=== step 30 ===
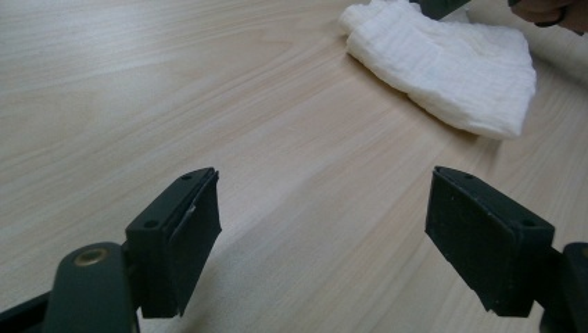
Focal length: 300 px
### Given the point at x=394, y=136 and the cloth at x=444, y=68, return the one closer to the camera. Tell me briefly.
Should be the point at x=394, y=136.

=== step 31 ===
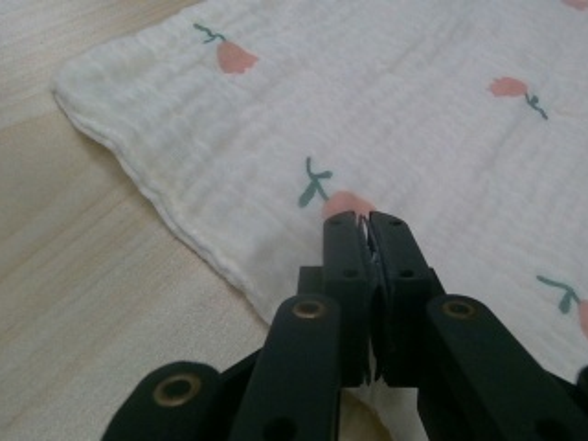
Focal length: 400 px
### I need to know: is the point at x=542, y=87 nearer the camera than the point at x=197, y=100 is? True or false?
False

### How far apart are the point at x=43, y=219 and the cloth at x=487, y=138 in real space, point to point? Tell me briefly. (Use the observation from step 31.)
Just about 15.0 cm.

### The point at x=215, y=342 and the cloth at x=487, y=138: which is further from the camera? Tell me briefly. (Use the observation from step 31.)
The cloth at x=487, y=138, I'd say.

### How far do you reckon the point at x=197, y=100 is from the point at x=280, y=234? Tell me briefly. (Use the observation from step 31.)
Around 5.7 cm, point to point.

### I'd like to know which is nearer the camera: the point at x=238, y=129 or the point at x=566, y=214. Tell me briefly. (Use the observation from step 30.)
The point at x=238, y=129 is nearer the lens.

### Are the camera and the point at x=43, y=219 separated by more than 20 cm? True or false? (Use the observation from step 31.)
False

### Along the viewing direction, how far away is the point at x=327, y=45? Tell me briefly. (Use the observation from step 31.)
Close to 16.2 cm.

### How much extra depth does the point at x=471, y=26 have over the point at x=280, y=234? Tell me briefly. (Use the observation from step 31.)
About 6.2 cm further away.

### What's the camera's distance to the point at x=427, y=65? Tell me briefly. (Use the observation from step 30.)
22.7 cm or so.

